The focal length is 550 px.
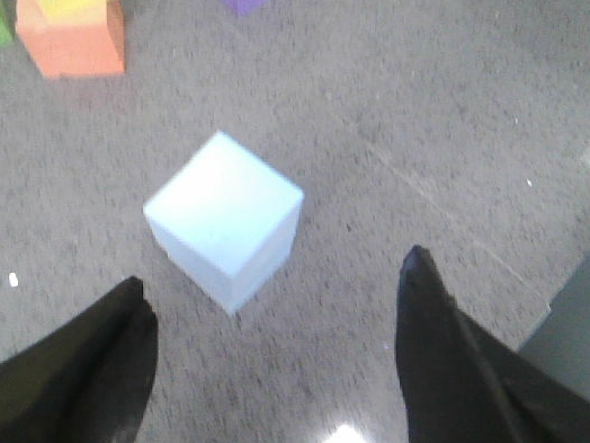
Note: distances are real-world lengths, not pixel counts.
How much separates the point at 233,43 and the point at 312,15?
76 mm

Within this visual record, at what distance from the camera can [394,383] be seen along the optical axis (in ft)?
1.230

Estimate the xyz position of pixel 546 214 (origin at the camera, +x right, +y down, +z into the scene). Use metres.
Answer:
(0.193, -0.005, 0.428)

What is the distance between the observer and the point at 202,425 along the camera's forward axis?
355 mm

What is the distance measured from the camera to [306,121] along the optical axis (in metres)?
0.439

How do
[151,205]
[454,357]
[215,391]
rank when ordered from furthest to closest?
[215,391] > [151,205] > [454,357]

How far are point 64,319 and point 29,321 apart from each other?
0.022m

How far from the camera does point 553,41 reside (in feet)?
1.603

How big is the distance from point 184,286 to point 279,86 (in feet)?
0.593

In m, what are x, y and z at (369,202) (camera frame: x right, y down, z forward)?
(0.057, -0.015, 0.419)

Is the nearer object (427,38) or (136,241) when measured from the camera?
(136,241)

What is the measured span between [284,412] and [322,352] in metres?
0.045

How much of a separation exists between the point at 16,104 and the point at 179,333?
0.220 meters

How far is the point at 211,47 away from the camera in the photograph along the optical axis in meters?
0.456

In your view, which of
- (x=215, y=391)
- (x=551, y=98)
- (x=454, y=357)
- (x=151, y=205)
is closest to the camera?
(x=454, y=357)

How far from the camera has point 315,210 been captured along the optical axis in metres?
0.413

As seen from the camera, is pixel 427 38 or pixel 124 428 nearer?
pixel 124 428

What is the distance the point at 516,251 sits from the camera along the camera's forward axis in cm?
41.5

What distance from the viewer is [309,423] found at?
361 mm

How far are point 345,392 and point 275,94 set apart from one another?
9.20 inches

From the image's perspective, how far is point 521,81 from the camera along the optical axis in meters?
0.470

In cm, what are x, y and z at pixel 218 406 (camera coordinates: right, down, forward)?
(-4.9, 11.8, 36.0)

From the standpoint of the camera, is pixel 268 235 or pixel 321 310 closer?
pixel 268 235
